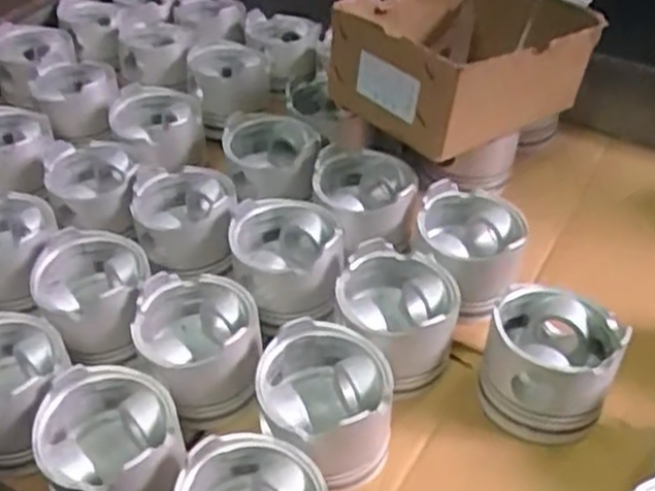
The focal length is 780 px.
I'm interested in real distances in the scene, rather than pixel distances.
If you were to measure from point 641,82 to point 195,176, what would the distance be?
47.4cm

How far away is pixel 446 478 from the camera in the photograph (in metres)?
0.565

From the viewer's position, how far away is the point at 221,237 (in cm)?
66.2

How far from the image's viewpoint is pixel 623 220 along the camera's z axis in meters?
0.796

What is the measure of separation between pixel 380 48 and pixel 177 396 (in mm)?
348

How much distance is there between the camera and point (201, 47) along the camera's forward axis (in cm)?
92.7

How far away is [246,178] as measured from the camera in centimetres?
74.5

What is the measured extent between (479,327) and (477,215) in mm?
105

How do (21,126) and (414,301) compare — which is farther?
(21,126)

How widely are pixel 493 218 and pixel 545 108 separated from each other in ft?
0.483

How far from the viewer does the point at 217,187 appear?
2.355ft

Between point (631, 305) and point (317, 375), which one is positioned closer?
point (317, 375)

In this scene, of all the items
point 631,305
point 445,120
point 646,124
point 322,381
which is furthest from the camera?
point 646,124

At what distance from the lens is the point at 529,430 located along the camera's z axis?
58.6 centimetres

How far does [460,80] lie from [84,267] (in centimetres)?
35.2

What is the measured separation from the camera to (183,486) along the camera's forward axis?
467 mm

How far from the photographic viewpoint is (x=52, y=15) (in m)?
1.021

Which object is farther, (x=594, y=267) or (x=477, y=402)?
(x=594, y=267)

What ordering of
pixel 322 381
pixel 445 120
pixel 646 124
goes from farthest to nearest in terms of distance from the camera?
pixel 646 124
pixel 445 120
pixel 322 381

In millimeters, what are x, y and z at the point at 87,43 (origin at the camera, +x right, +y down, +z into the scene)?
(-309, -259, 994)

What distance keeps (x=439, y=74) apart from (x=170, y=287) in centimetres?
28.1

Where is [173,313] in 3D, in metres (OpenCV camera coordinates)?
(-0.122, 0.054, 0.620)

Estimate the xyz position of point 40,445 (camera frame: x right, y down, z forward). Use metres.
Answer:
(-0.187, 0.130, 0.503)
